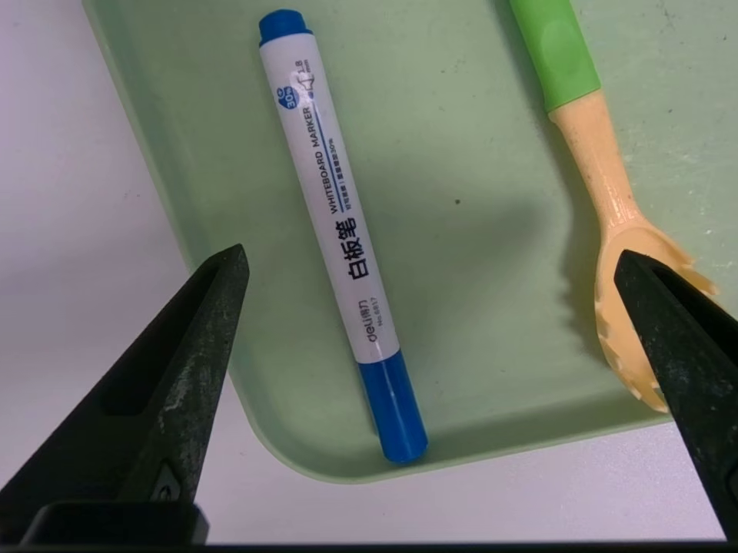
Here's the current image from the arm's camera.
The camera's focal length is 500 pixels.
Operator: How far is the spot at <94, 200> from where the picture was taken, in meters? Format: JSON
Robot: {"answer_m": 0.172}
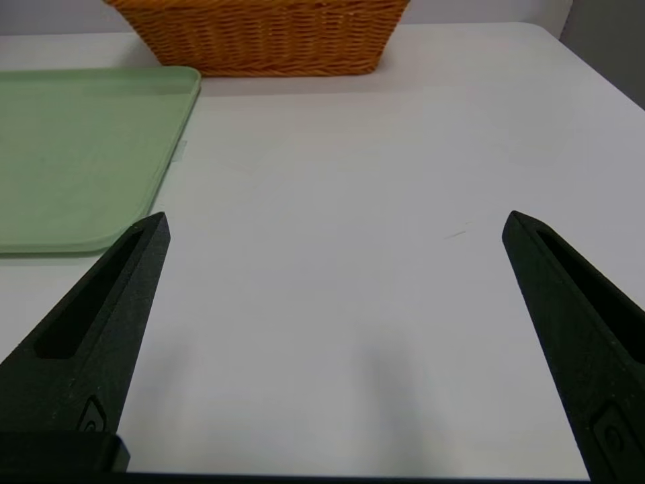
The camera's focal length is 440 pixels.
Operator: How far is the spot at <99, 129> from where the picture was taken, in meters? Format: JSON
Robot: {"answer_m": 0.363}
